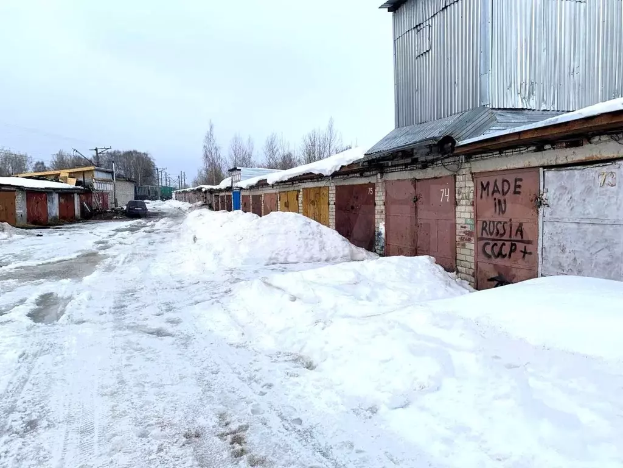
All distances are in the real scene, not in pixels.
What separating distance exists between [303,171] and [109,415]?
1171 centimetres

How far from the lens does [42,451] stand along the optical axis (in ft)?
9.04

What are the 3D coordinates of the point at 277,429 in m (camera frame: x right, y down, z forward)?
(-0.27, 1.54, 3.03)

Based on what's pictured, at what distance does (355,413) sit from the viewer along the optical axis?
3213mm

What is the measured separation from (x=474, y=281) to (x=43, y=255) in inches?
522

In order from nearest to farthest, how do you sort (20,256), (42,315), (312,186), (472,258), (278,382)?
(278,382)
(42,315)
(472,258)
(20,256)
(312,186)

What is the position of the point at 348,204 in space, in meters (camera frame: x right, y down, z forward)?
(1.24, -0.99, 12.97)

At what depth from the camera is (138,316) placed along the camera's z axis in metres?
6.01

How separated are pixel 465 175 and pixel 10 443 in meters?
8.00

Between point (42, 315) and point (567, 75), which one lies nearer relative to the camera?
point (42, 315)

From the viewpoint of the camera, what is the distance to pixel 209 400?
3492 mm

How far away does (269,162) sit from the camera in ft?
173

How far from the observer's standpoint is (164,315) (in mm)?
6094

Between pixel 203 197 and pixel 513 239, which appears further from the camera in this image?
pixel 203 197

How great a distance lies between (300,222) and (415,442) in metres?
9.58

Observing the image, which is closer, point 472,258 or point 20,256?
point 472,258

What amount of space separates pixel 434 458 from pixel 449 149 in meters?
6.60

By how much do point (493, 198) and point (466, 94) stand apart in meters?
3.47

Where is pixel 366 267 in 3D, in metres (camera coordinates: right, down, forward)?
(1.03, 0.62, 7.21)

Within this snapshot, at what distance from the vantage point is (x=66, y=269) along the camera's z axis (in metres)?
10.2

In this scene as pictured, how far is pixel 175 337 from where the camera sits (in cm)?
511

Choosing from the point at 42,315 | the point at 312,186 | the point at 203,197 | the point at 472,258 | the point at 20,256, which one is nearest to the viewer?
the point at 42,315

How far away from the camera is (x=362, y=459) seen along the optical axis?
2.67 meters
